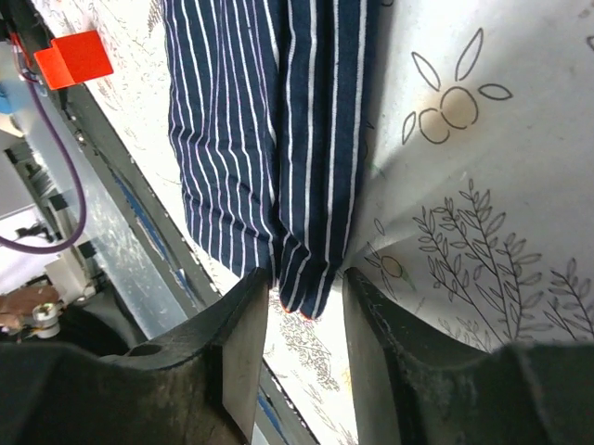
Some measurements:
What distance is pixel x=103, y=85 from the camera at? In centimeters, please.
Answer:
27.7 centimeters.
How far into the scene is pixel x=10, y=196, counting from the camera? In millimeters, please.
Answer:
2342 millimeters.
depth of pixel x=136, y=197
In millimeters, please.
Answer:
347 millimeters.
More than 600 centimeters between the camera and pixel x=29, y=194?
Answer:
No.
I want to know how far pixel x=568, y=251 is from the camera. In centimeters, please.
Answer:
8.5 centimeters.
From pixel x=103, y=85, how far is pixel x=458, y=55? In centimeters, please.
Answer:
26.1 centimeters.
